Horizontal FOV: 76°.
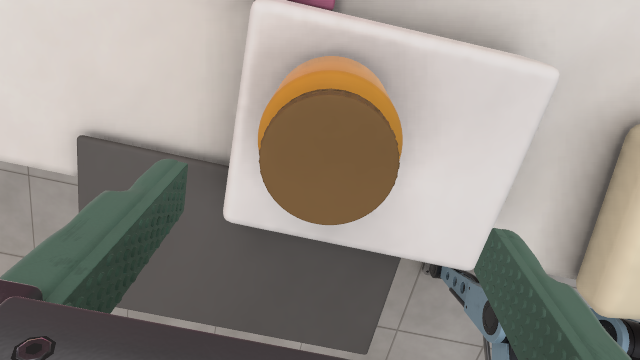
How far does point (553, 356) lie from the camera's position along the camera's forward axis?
10.5 cm

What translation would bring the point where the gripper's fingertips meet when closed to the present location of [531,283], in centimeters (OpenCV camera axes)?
(5.5, 1.6, -3.1)

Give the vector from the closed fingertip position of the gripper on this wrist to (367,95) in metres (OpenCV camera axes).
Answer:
(0.016, -0.055, 0.045)

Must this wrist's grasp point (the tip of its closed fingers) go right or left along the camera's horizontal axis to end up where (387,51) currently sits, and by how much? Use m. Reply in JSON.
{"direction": "right", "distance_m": 0.035}

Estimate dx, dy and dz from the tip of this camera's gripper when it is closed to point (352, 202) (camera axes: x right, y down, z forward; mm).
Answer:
(9, -4, 45)

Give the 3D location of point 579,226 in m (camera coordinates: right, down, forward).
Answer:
(0.236, 0.042, 0.376)

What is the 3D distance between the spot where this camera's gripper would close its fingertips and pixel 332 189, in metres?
0.04

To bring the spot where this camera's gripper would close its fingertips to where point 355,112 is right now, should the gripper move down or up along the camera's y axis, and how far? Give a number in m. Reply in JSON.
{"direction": "up", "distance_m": 0.044}

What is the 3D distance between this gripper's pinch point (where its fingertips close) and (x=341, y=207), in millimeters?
46

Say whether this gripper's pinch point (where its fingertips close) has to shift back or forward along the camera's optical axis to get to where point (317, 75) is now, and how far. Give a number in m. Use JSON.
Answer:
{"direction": "forward", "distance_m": 0.047}

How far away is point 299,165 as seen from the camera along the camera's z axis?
19.0 centimetres

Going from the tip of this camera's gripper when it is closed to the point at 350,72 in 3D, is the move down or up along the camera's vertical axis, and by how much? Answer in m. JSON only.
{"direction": "up", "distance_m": 0.067}

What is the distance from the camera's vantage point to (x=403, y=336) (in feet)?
4.58

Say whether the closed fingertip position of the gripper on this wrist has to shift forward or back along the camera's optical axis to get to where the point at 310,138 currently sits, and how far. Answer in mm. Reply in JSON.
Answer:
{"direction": "forward", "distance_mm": 33}

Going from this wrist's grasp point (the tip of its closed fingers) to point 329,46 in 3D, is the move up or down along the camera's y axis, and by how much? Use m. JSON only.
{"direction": "up", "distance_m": 0.097}

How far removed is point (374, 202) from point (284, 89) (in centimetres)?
7.0

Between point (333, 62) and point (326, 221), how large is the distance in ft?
0.29

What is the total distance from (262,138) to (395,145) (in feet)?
0.20

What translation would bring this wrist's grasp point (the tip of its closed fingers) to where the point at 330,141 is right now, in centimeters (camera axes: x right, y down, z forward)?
(-0.2, -3.1, 3.3)

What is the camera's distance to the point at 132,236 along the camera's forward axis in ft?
0.35
